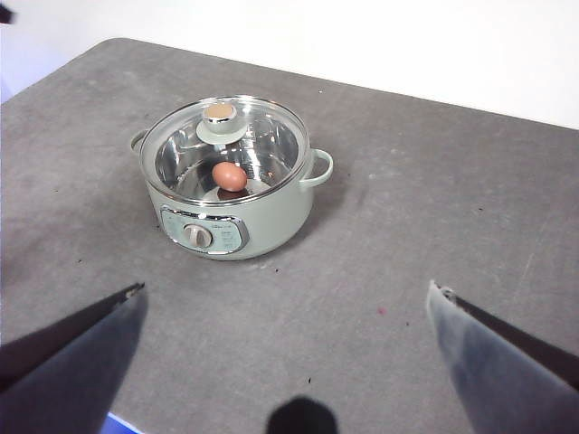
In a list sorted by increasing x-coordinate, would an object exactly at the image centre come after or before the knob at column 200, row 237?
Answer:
after
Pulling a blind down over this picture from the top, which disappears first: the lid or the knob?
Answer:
the lid
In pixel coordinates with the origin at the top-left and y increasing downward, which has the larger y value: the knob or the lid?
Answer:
the knob
